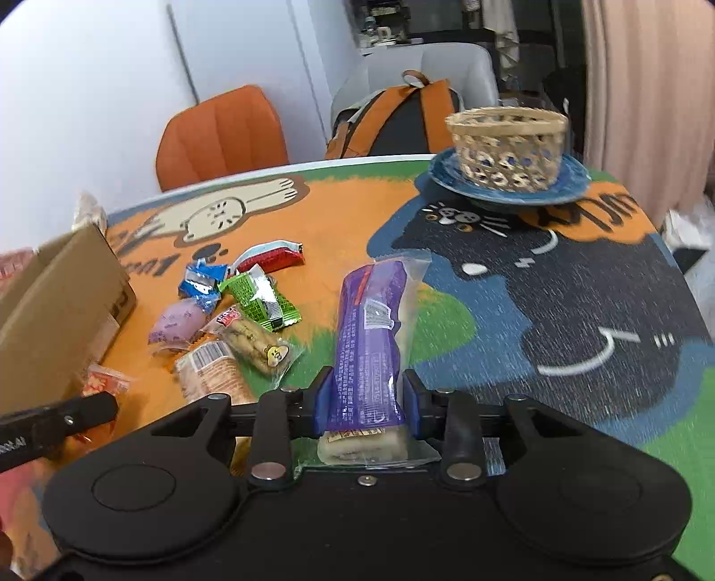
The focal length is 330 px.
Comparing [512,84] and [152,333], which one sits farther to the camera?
[512,84]

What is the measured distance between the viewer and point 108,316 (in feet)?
0.785

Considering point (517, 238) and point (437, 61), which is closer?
point (517, 238)

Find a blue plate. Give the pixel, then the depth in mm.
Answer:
(577, 179), 251 mm

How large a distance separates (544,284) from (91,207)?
82.6 centimetres

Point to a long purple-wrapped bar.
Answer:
(369, 340)

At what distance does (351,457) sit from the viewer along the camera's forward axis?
4.43 inches

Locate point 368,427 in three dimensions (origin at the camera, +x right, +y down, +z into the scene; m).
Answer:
(0.000, 0.048, 0.113)

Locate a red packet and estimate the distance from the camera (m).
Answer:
(273, 256), 0.269 m

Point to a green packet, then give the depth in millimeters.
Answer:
(262, 301), 213 millimeters

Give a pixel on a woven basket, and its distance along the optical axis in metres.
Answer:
(507,148), 0.233 metres

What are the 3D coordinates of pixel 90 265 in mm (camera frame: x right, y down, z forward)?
(-249, -26, 222)

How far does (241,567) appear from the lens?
0.107ft

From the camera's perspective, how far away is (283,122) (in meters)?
1.034

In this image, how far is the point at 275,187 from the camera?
0.439m

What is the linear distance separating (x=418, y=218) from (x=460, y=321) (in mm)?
131

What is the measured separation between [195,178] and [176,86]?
1.346 feet

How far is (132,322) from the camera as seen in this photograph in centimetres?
26.8

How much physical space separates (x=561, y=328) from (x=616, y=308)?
1.94 inches

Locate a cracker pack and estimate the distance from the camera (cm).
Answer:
[215,371], 17.2 cm

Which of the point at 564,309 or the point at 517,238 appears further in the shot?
the point at 517,238

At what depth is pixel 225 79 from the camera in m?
0.940

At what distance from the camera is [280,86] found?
942mm
